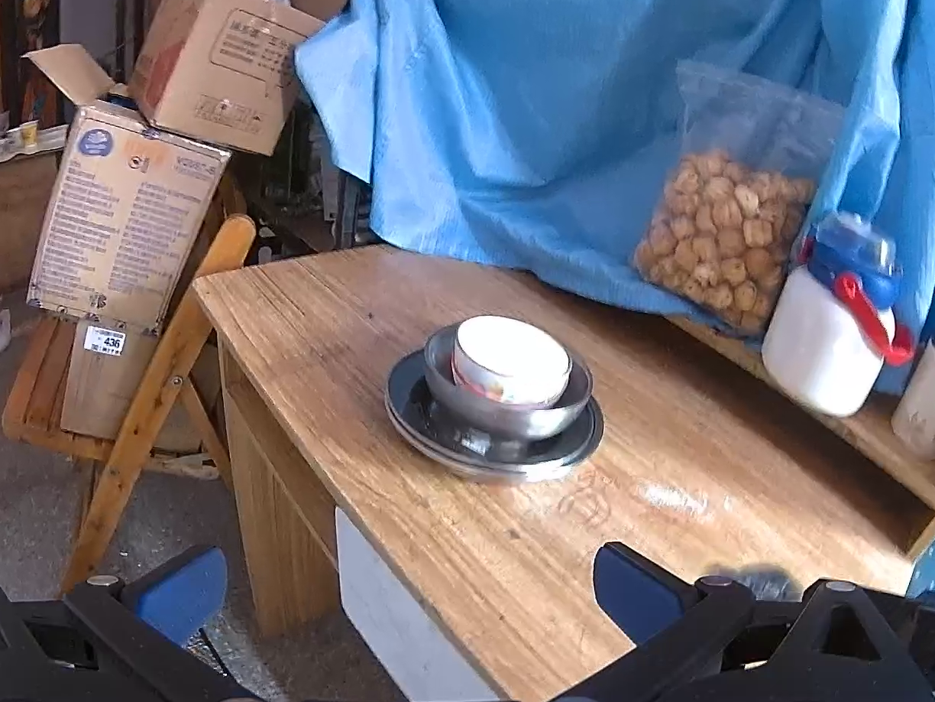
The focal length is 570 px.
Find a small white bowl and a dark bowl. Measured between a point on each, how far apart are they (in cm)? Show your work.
Small white bowl: pixel (507, 361), depth ≈ 38.3 cm
Dark bowl: pixel (499, 419), depth ≈ 36.9 cm
Gap across the image ≈ 4.0 cm
Depth gap = 38.3 - 36.9 = 1.4 cm
Straight-line distance = √(gap across the image² + depth gap²) = √(4.0² + 1.4²) = 4.2 cm
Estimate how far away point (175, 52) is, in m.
0.519
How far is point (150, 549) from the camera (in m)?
1.122
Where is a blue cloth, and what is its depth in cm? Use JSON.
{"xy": [494, 71], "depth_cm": 59.2}
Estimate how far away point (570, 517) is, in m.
0.365
